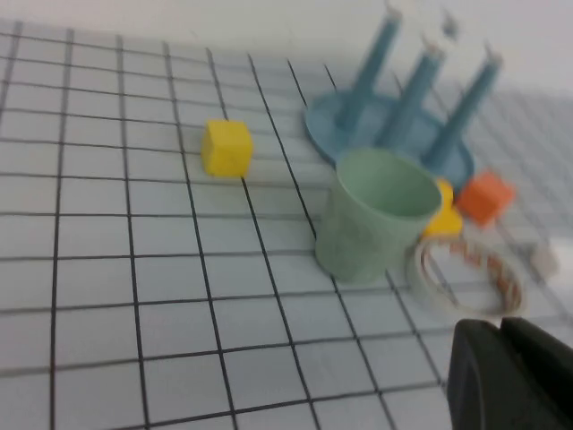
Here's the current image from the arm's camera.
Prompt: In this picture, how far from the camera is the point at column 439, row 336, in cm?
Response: 42.5

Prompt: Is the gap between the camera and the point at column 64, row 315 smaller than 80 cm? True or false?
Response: true

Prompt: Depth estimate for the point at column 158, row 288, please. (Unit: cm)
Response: 37.8

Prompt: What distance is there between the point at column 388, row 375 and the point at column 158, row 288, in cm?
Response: 17.1

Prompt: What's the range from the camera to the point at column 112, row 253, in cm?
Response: 39.0

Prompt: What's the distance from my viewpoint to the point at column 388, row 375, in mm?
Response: 381

